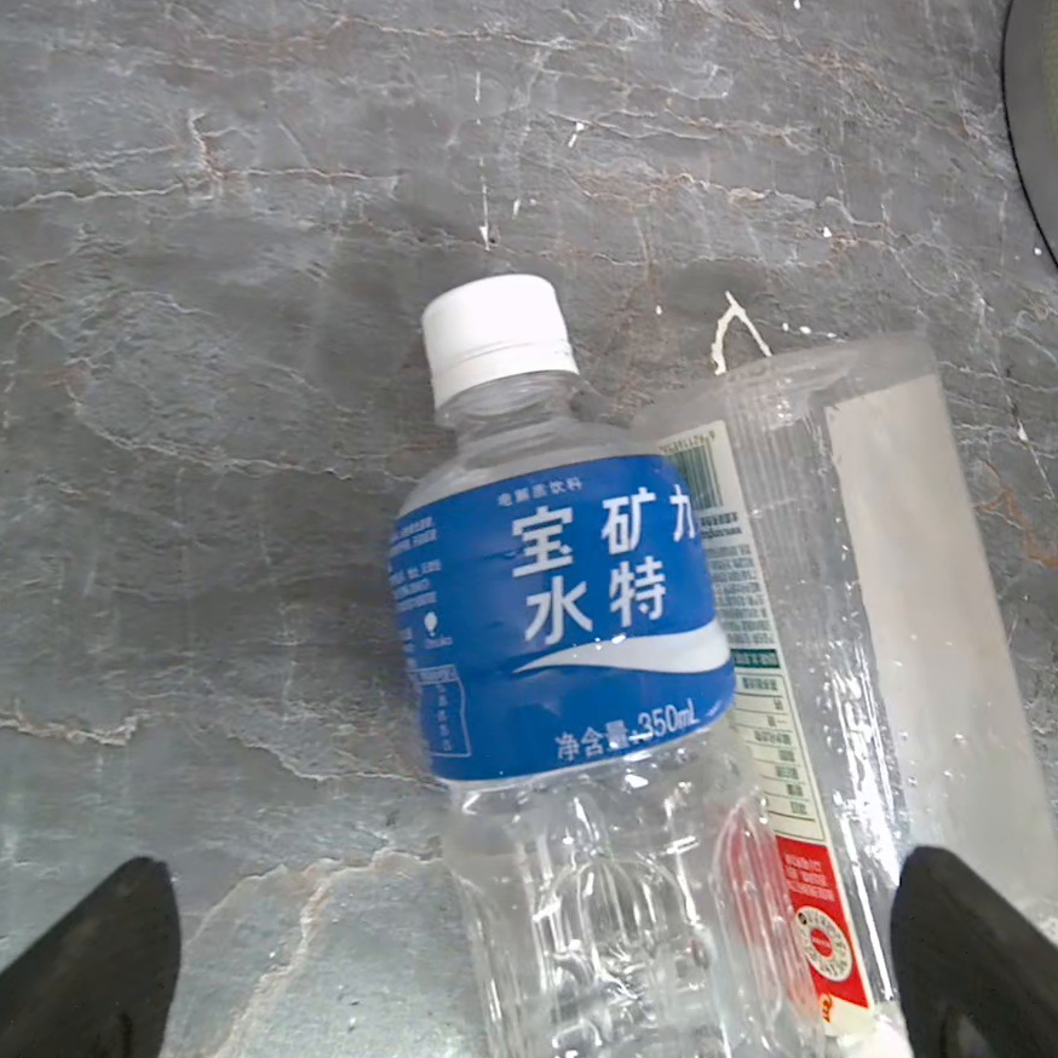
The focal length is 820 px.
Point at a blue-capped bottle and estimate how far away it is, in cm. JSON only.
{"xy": [650, 1006], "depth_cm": 13.5}
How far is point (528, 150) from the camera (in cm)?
22.8
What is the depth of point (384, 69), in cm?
21.8
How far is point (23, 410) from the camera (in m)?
0.171
